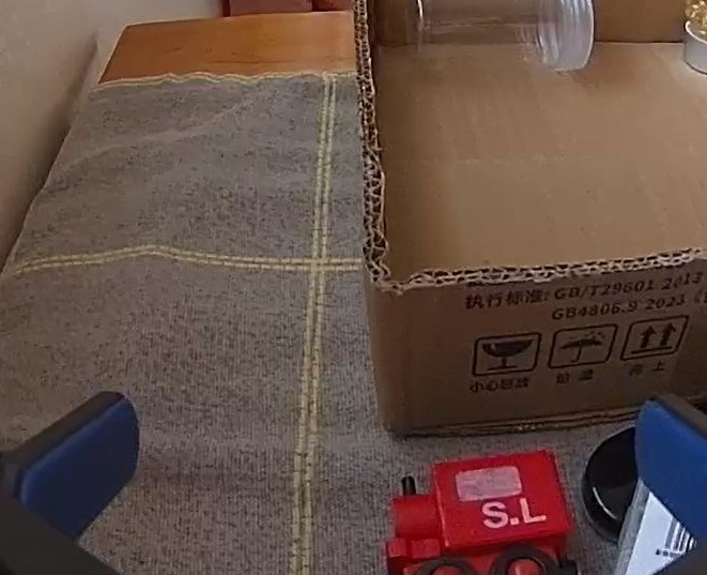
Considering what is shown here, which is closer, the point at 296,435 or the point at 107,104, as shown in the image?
the point at 296,435

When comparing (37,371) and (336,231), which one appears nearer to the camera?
(37,371)

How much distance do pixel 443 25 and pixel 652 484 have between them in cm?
30.4

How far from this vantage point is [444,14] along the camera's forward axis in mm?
378

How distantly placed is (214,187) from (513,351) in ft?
0.577

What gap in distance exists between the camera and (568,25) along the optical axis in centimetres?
36.9

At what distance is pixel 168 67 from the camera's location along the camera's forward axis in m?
0.454

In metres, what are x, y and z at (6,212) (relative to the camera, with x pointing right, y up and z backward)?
(-0.169, 0.034, -0.362)

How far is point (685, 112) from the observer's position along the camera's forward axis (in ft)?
1.219

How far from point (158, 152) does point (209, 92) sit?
0.054 m

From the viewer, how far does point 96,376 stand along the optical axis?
0.284 metres

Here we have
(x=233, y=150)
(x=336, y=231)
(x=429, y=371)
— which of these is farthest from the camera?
(x=233, y=150)

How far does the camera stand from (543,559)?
200 mm

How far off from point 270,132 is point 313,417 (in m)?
0.164

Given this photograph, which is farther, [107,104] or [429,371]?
[107,104]

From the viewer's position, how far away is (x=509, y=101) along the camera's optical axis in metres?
0.384

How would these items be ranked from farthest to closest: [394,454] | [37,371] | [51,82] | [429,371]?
[51,82]
[37,371]
[394,454]
[429,371]

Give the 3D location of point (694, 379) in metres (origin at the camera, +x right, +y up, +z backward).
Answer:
(0.116, -0.033, -0.256)

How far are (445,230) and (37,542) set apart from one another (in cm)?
25.3

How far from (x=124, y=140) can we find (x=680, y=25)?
0.319 m

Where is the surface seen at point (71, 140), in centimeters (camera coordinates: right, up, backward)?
(-15.2, 7.6, -40.3)

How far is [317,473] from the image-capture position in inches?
10.25

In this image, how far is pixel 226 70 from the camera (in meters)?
0.444
